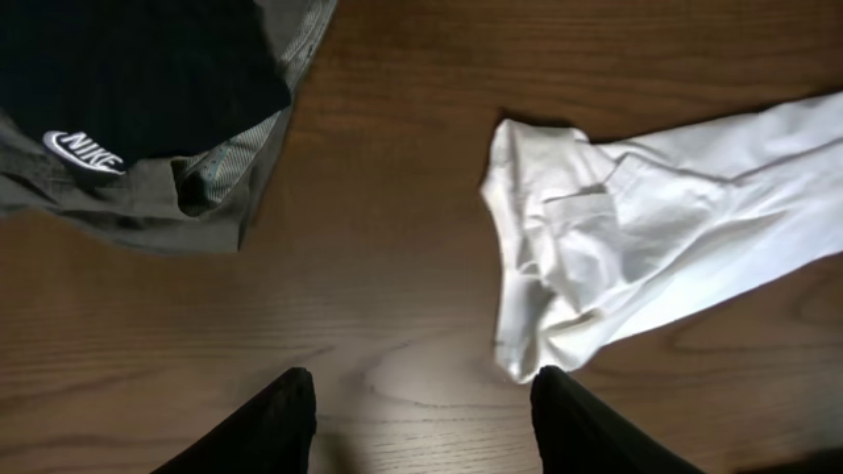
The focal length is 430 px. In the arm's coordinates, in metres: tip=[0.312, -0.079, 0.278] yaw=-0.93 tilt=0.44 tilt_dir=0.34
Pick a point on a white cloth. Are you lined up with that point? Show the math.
White cloth: at (651, 223)
Going straight down, the gripper lands at: (378, 262)
Error right in the picture ≈ 0.246 m
Error up in the picture ≈ 0.036 m
Picture right, in the arm's axes = (cos(yaw), sin(yaw)) = (cos(-0.93), sin(-0.93)) = (0.598, -0.802)
Picture up, in the arm's axes = (-sin(yaw), cos(yaw)) = (0.802, 0.598)
Move = error right · picture right + error up · picture up = 0.246 · (0.598, -0.802) + 0.036 · (0.802, 0.598) = (0.176, -0.176) m
New position = tip + move = (0.312, -0.079) + (0.176, -0.176) = (0.488, -0.255) m
Distance to move = √(0.176² + (-0.176)²) = 0.249 m
Lined up (within 0.02 m)? 0.249 ≥ 0.02, so no
